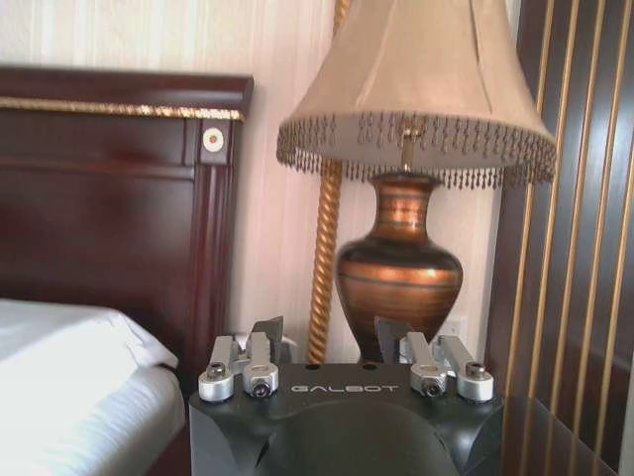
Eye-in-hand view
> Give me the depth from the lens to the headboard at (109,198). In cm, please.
90.9
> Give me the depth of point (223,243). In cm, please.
90.5
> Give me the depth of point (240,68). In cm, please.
98.1
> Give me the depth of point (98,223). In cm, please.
91.1
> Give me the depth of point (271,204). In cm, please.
98.9
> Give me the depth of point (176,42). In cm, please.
99.2
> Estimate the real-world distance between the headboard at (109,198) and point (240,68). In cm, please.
45.4
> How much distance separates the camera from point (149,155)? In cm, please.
89.8
